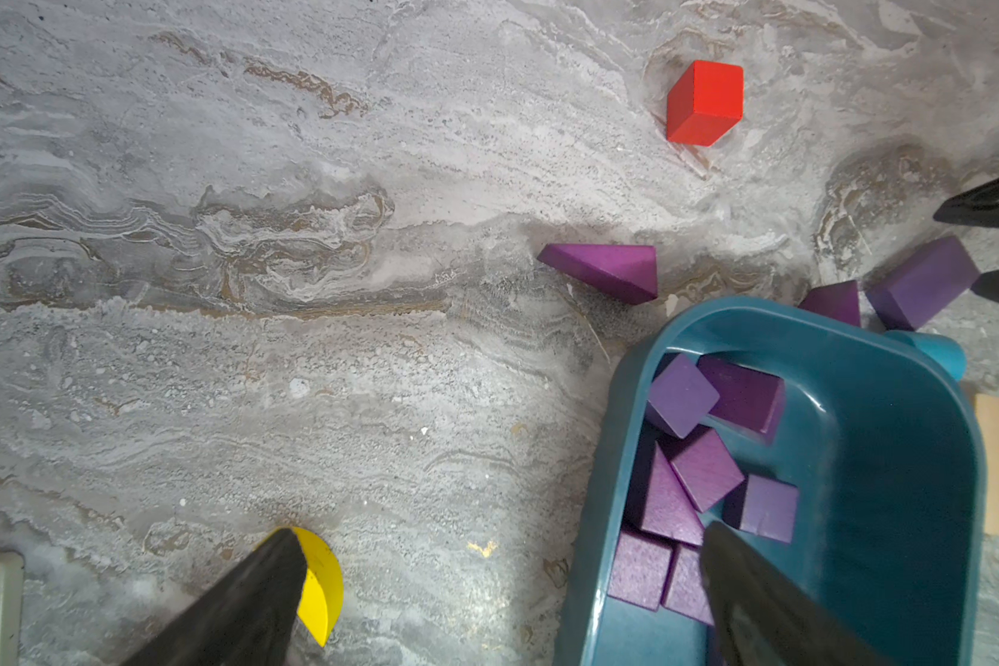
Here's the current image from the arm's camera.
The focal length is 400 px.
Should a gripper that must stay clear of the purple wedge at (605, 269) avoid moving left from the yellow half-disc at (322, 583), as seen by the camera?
No.
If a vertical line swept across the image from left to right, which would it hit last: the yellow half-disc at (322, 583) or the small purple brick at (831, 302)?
The small purple brick.
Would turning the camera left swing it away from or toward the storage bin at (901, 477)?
Away from.
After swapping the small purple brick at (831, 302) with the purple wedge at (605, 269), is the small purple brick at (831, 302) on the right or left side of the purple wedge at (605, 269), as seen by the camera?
Left.
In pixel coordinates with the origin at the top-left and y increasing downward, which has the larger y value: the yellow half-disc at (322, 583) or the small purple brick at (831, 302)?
The yellow half-disc.
